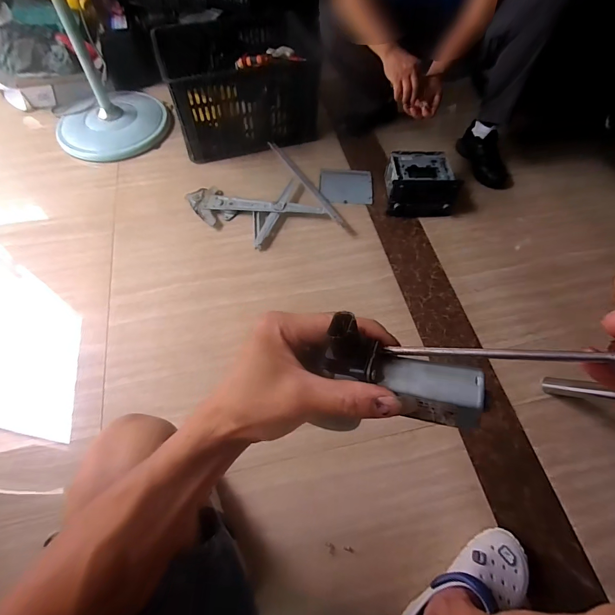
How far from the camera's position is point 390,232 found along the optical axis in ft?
3.65

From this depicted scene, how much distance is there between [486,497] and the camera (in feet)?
2.45

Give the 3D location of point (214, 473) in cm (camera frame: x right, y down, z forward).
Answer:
(-6.9, 12.3, 25.8)

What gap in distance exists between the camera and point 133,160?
1.31 meters

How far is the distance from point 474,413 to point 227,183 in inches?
40.74

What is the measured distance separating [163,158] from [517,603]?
156.3cm

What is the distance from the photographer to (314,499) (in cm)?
75.3

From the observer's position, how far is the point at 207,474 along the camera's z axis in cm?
25.6

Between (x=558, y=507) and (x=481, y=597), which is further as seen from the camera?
(x=558, y=507)

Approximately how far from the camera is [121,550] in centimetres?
24.4

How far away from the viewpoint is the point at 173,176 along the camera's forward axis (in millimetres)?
1247

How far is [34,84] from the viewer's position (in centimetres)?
142.3

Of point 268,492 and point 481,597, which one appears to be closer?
point 481,597

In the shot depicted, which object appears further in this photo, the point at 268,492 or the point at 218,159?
the point at 218,159

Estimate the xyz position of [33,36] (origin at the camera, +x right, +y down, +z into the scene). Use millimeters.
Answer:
(-1045, -1034, 1327)

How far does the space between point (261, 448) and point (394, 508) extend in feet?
1.06

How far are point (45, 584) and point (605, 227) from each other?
156.6 centimetres

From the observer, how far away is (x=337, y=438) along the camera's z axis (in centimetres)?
84.3

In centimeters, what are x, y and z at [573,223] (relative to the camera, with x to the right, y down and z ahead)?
(93.0, -29.4, 121.3)

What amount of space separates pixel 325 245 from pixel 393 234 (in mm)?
225

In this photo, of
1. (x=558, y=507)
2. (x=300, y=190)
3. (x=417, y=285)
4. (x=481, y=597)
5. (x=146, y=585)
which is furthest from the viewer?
(x=300, y=190)

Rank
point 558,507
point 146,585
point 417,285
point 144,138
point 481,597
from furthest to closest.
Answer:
point 144,138 → point 417,285 → point 558,507 → point 481,597 → point 146,585

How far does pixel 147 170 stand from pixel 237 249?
1.697 ft
